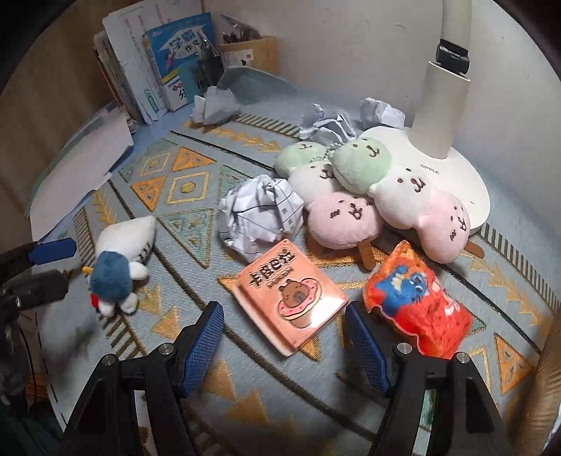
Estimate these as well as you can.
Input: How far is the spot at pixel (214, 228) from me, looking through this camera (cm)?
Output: The camera sees the spot at pixel (214, 228) at a depth of 17.3 cm.
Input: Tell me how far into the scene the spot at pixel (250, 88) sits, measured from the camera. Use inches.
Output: Relative to the camera, the spot at pixel (250, 88) sits at a depth of 10.9 in.
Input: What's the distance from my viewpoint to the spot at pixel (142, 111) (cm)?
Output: The range from the camera to the spot at pixel (142, 111) is 31.1 cm.
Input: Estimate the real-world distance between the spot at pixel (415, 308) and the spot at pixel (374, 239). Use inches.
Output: Straight-line distance, the spot at pixel (415, 308) to the spot at pixel (374, 239): 2.6 in.
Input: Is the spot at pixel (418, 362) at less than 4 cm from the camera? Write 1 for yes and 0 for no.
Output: 0
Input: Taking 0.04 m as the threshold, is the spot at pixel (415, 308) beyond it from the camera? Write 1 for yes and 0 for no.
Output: 1
